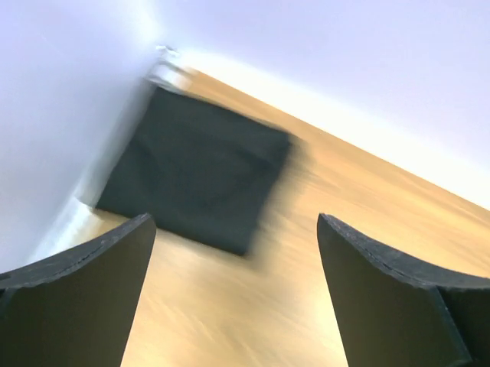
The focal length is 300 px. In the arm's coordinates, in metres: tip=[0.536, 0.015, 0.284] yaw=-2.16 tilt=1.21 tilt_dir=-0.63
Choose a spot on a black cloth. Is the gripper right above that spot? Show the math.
Black cloth: pixel (200, 166)
Where the gripper would land: (219, 262)
Error right in the picture: about -0.031 m
Error up in the picture: about 0.133 m
Picture right, in the arm's axes = (cos(yaw), sin(yaw)) = (cos(-2.16), sin(-2.16)) = (-0.556, -0.831)
Picture up, in the arm's axes = (-sin(yaw), cos(yaw)) = (0.831, -0.556)
Move = error right * picture right + error up * picture up = -0.031 * (-0.556, -0.831) + 0.133 * (0.831, -0.556) = (0.128, -0.048) m
Goal = tip + move = (0.536, 0.015) + (0.128, -0.048) = (0.664, -0.033) m
Distance to move = sqrt(0.128^2 + (-0.048)^2) = 0.137 m
Lined up (within 0.02 m)? 0.137 >= 0.02, so no
